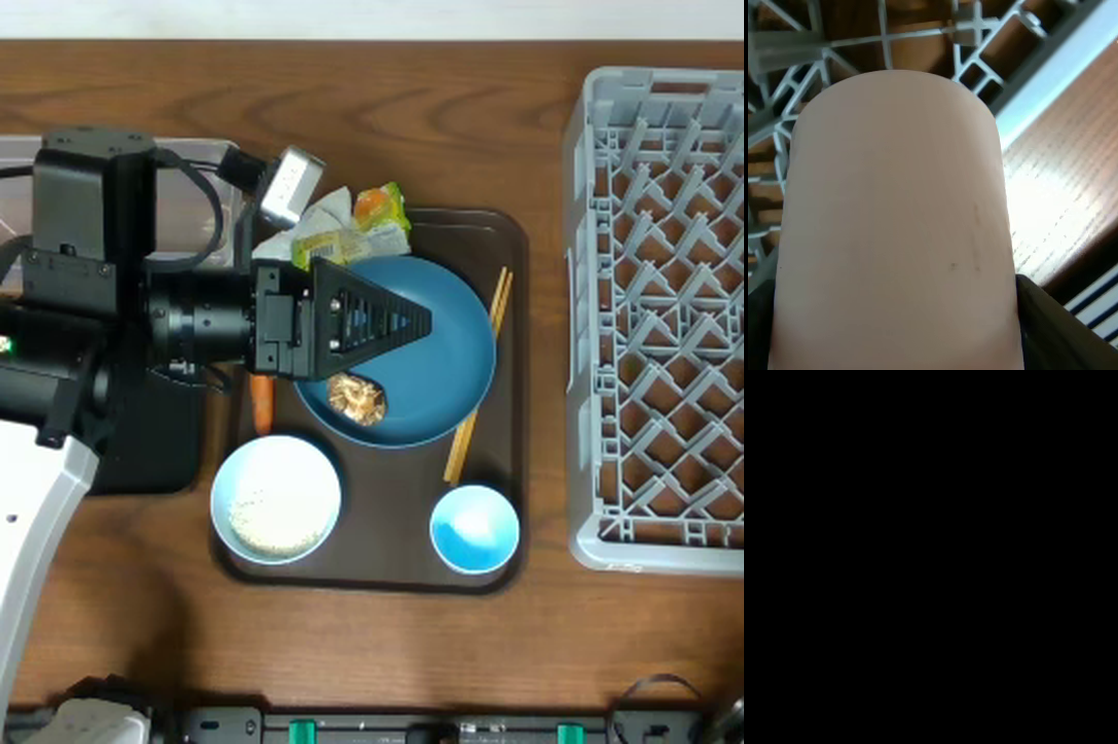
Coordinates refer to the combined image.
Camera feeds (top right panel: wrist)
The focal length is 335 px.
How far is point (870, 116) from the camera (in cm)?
8.0
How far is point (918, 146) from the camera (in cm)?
7.7
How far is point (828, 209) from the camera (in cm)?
7.4
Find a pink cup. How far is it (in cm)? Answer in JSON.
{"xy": [896, 226], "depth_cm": 7.0}
